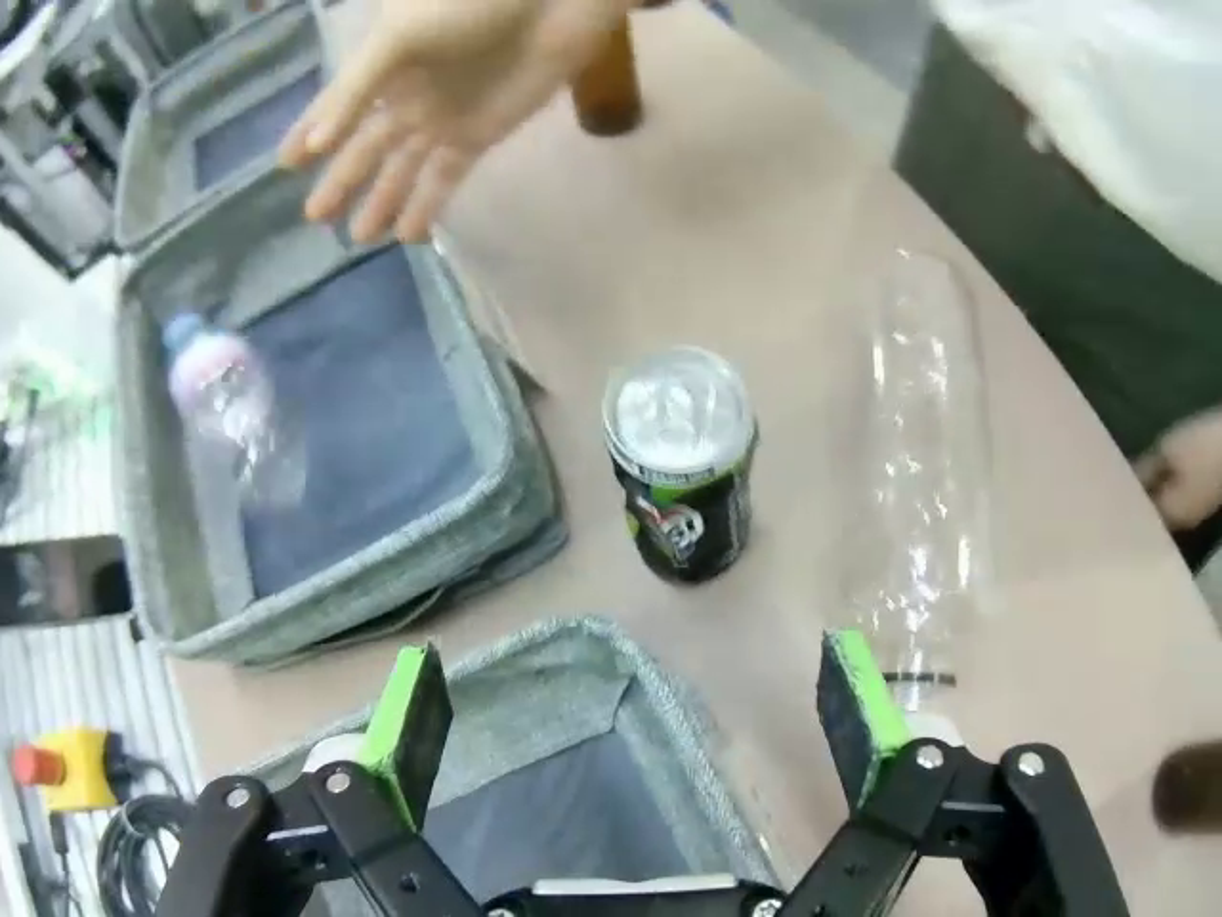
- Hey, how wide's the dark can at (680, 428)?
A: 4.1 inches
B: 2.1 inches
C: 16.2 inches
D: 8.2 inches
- B
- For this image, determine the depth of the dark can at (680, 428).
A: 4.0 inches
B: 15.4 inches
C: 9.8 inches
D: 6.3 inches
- C
